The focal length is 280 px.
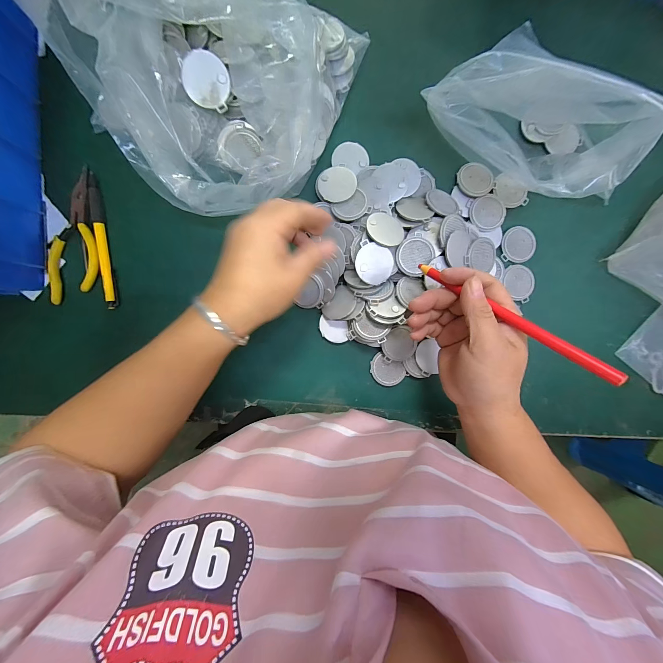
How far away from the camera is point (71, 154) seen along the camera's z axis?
292 mm

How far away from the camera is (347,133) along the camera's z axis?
313 millimetres

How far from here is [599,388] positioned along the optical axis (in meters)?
0.342

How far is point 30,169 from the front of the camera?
0.905ft

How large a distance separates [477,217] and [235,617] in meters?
0.385

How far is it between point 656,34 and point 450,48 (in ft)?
0.796

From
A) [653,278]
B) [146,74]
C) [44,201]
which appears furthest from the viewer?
[653,278]

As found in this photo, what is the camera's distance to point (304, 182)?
1.013 ft

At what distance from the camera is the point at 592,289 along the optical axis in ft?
1.109

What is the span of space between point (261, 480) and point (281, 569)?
0.053 meters

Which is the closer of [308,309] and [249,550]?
[249,550]

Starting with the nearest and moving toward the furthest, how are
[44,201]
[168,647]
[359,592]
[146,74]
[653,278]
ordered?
[168,647] < [359,592] < [146,74] < [44,201] < [653,278]

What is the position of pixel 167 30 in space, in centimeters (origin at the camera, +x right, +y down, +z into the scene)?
(-15.2, -28.0, 26.5)

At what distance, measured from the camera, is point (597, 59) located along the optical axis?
0.328m

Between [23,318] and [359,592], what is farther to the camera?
[23,318]

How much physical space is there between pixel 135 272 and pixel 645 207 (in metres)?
0.585

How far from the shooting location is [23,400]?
310mm

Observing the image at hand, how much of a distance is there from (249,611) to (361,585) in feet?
0.173

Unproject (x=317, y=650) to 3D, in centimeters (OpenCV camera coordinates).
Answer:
(-0.5, 12.7, 11.4)

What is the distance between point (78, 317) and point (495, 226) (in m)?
0.472

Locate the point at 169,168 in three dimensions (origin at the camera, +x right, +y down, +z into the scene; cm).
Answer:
(-14.4, -14.6, 25.5)

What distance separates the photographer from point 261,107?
10.64 inches

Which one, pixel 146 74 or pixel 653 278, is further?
pixel 653 278
